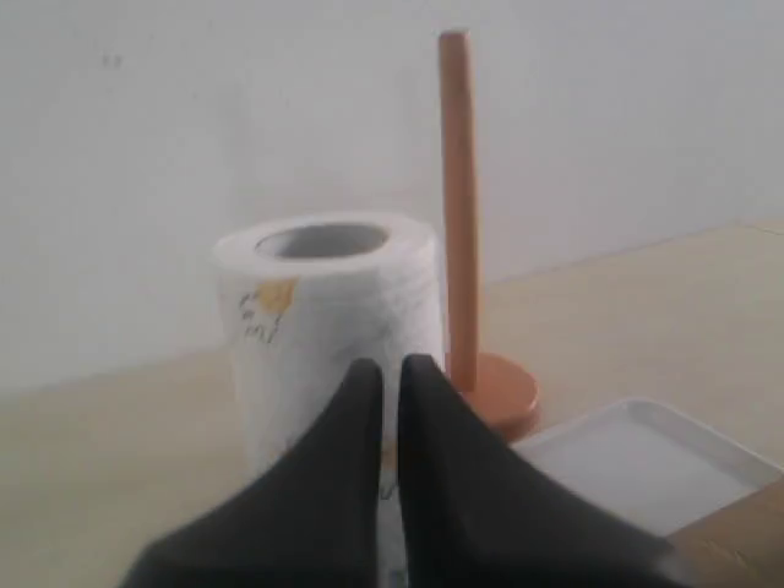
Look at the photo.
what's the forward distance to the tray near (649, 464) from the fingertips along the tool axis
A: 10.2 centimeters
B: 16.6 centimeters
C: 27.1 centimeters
C
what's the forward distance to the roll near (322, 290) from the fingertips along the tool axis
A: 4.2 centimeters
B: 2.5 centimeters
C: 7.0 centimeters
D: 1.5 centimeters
C
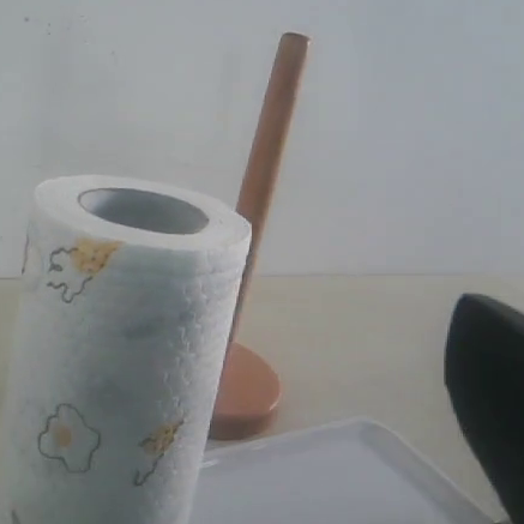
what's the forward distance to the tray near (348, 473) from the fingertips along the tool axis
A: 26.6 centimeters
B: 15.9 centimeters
A
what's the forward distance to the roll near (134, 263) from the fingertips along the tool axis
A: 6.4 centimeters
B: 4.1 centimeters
A
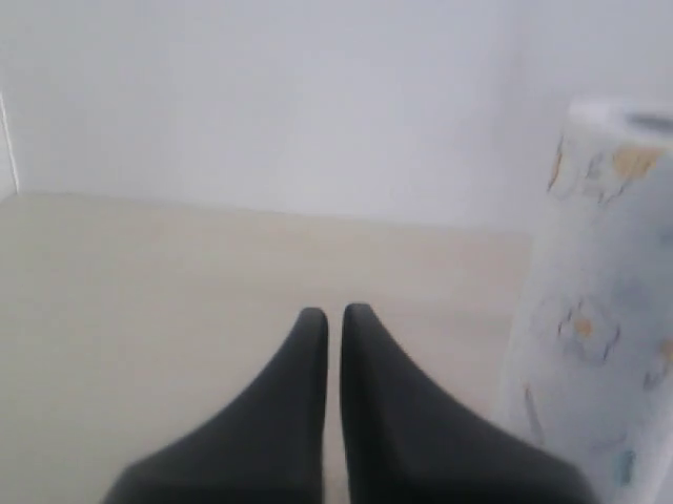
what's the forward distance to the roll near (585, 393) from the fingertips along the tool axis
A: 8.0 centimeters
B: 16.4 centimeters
A
